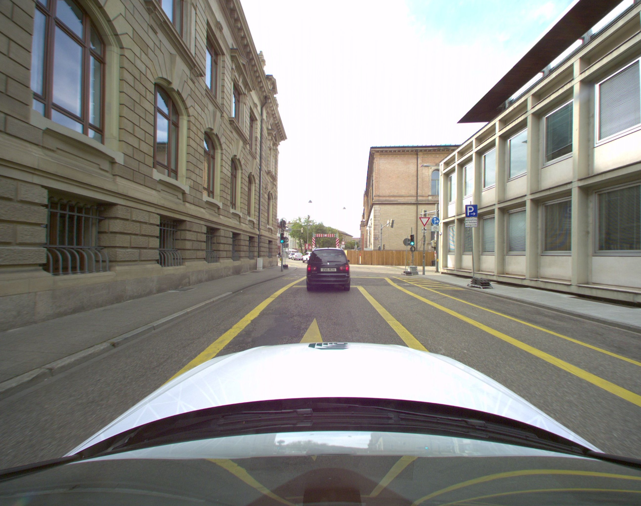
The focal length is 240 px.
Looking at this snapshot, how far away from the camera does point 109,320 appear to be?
16.6 ft

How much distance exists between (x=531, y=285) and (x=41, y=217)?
15934mm

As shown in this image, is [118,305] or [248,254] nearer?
[118,305]

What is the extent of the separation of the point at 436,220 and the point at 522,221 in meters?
6.91

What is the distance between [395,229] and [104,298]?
36.1 m

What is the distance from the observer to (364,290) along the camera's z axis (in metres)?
9.60

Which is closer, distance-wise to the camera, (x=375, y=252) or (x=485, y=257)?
(x=485, y=257)

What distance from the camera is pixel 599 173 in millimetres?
7854

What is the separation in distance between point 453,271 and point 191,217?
53.2ft

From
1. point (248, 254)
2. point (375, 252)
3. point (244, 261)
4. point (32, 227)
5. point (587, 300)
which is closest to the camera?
point (32, 227)

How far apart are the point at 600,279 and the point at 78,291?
49.3 feet

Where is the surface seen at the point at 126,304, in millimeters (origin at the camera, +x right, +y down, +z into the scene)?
(-5254, 1395, 6361)

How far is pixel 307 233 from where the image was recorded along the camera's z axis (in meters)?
65.3

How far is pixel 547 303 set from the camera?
7.28 metres

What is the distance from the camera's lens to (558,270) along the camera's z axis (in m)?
9.54

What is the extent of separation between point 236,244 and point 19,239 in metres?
11.8

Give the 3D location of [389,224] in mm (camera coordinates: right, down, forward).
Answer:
(10238, -4139, 37806)

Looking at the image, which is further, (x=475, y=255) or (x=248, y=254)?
(x=248, y=254)

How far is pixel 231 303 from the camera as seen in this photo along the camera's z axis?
723 cm

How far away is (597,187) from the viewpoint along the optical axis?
8181 millimetres

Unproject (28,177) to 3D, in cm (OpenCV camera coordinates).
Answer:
(-563, -139, 455)

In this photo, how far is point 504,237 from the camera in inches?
488

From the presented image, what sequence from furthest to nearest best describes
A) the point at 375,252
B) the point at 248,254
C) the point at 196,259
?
the point at 375,252 > the point at 248,254 > the point at 196,259
